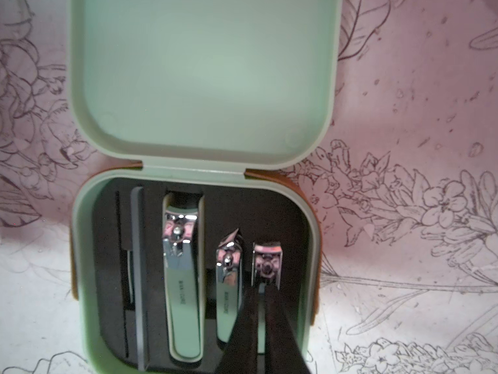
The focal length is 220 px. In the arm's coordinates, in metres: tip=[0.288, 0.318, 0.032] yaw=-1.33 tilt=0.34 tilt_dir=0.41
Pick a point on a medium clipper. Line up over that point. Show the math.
Medium clipper: at (227, 280)
Going straight down, the gripper lands at: (261, 298)
Gap right in the image ≈ -0.016 m
Gap up in the image ≈ 0.003 m
Image right, in the arm's axes = (cos(yaw), sin(yaw)) = (cos(-1.33), sin(-1.33)) = (0.238, -0.971)
Image up, in the arm's axes = (-sin(yaw), cos(yaw)) = (0.971, 0.238)
Move = gap right · image right + gap up · image up = -0.016 · (0.238, -0.971) + 0.003 · (0.971, 0.238) = (-0.001, 0.016) m
Target = tip + move = (0.288, 0.318) + (-0.001, 0.016) = (0.287, 0.334) m
Length of the move = √((-0.001)² + 0.016²) = 0.016 m
Lined up before moving (within 0.02 m)? 0.016 < 0.02, so yes
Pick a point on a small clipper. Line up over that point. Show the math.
Small clipper: at (266, 259)
Going straight down, the gripper lands at: (261, 298)
Gap right in the image ≈ 0.001 m
Gap up in the image ≈ 0.014 m
Image right, in the arm's axes = (cos(yaw), sin(yaw)) = (cos(-1.33), sin(-1.33)) = (0.238, -0.971)
Image up, in the arm's axes = (-sin(yaw), cos(yaw)) = (0.971, 0.238)
Move = gap right · image right + gap up · image up = 0.001 · (0.238, -0.971) + 0.014 · (0.971, 0.238) = (0.014, 0.002) m
Target = tip + move = (0.288, 0.318) + (0.014, 0.002) = (0.302, 0.320) m
Length of the move = √(0.014² + 0.002²) = 0.014 m
Lined up before moving (within 0.02 m)? 0.014 < 0.02, so yes
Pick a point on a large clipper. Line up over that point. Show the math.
Large clipper: at (183, 288)
Going straight down, the gripper lands at: (261, 298)
Gap right in the image ≈ -0.037 m
Gap up in the image ≈ -0.001 m
Image right, in the arm's axes = (cos(yaw), sin(yaw)) = (cos(-1.33), sin(-1.33)) = (0.238, -0.971)
Image up, in the arm's axes = (-sin(yaw), cos(yaw)) = (0.971, 0.238)
Move = gap right · image right + gap up · image up = -0.037 · (0.238, -0.971) + (-0.001) · (0.971, 0.238) = (-0.010, 0.036) m
Target = tip + move = (0.288, 0.318) + (-0.010, 0.036) = (0.278, 0.354) m
Length of the move = √((-0.010)² + 0.036²) = 0.037 m
Lined up before moving (within 0.02 m)? 0.037 ≥ 0.02, so no
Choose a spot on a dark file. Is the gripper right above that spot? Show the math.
Dark file: at (138, 270)
Going straight down, the gripper lands at: (261, 298)
Gap right in the image ≈ -0.059 m
Gap up in the image ≈ 0.005 m
Image right, in the arm's axes = (cos(yaw), sin(yaw)) = (cos(-1.33), sin(-1.33)) = (0.238, -0.971)
Image up, in the arm's axes = (-sin(yaw), cos(yaw)) = (0.971, 0.238)
Move = gap right · image right + gap up · image up = -0.059 · (0.238, -0.971) + 0.005 · (0.971, 0.238) = (-0.009, 0.058) m
Target = tip + move = (0.288, 0.318) + (-0.009, 0.058) = (0.279, 0.376) m
Length of the move = √((-0.009)² + 0.058²) = 0.059 m
Lined up (within 0.02 m)? 0.059 ≥ 0.02, so no
